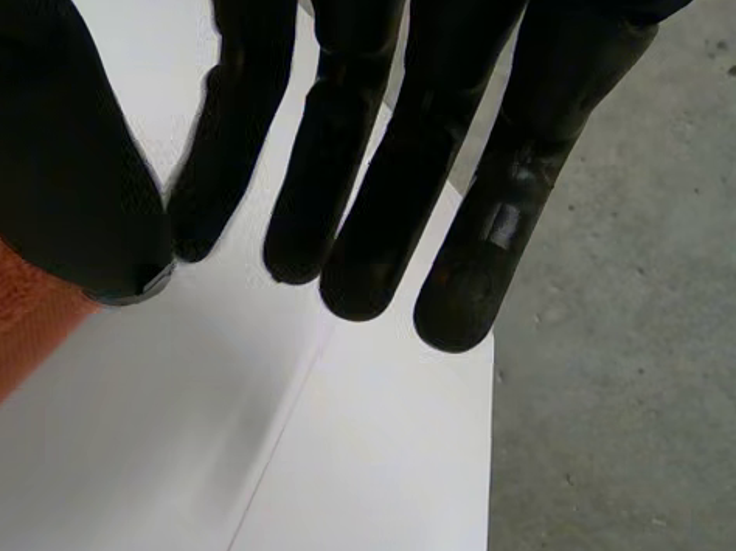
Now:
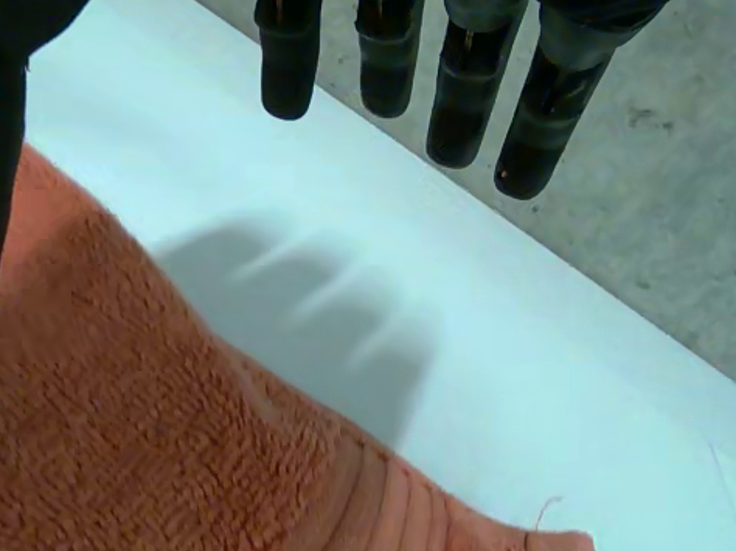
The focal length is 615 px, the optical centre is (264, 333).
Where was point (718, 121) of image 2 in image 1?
out of view
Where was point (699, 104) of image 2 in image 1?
out of view
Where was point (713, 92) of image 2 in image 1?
out of view
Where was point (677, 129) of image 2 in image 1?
out of view
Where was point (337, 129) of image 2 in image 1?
out of view
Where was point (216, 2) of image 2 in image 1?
out of view
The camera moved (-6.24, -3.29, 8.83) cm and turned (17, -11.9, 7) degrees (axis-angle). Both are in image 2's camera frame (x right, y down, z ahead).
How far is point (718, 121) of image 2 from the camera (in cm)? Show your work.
In image 1: out of view, so can't triangulate
Estimated depth ≈ 39.5 cm
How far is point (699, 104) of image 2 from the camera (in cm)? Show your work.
In image 1: out of view, so can't triangulate
Estimated depth ≈ 39.7 cm
